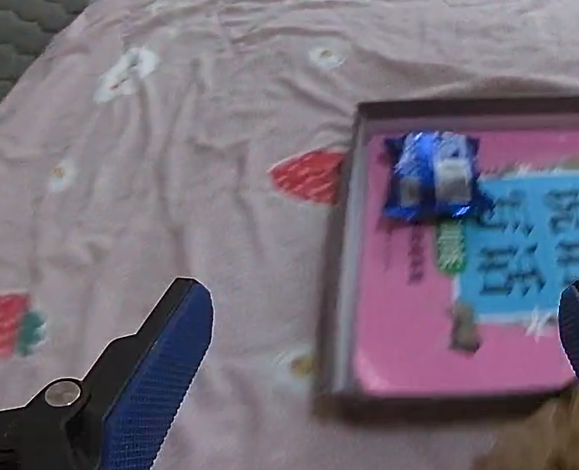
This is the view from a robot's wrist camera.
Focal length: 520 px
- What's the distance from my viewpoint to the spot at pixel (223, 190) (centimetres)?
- about 38.8 centimeters
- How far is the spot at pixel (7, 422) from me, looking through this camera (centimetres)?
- about 8.0 centimeters
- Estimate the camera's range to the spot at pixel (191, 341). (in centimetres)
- about 11.8 centimeters
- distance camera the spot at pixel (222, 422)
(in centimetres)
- about 27.1 centimeters
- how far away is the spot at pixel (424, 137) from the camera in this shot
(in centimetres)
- about 34.9 centimeters
